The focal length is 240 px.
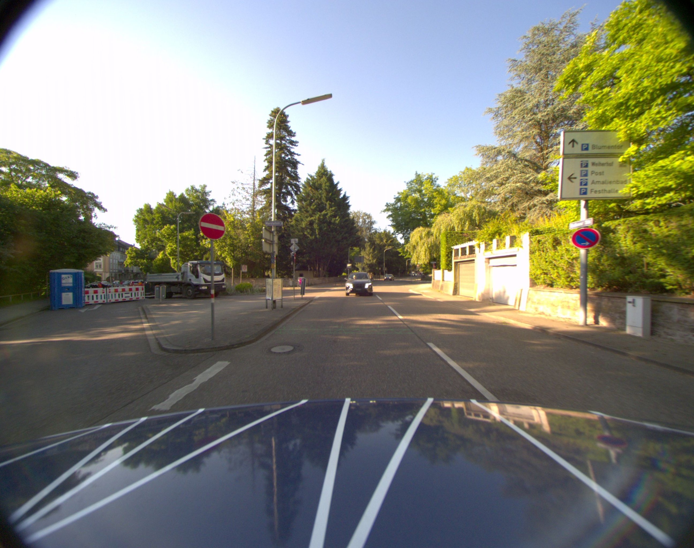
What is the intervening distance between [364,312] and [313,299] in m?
5.69

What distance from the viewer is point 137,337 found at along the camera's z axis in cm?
695

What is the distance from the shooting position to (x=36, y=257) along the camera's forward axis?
746 inches

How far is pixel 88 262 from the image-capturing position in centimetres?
1994

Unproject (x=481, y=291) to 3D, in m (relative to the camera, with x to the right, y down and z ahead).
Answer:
(7.32, 0.82, 13.40)

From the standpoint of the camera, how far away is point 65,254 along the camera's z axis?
780 inches

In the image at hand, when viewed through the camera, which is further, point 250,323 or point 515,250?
point 515,250

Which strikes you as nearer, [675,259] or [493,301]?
[675,259]

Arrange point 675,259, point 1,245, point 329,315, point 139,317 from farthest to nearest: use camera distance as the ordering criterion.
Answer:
1. point 1,245
2. point 139,317
3. point 329,315
4. point 675,259

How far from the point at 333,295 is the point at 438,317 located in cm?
951

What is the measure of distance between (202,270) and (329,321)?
15223mm

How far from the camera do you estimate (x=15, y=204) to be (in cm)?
1694

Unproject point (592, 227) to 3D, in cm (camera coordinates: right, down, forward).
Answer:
(906, -183, 903)

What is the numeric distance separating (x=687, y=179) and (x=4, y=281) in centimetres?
3613

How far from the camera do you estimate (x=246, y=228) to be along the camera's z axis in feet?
99.9

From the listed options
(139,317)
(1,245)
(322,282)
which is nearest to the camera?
(139,317)

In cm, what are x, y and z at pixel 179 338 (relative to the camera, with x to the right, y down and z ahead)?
(-447, 164, 645)

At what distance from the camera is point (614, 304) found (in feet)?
21.9

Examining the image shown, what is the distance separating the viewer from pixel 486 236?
13.0 metres

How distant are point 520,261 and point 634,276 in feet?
11.2

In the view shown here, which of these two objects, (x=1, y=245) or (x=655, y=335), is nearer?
(x=655, y=335)

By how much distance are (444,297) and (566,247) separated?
9582mm

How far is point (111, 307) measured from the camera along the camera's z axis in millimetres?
15100
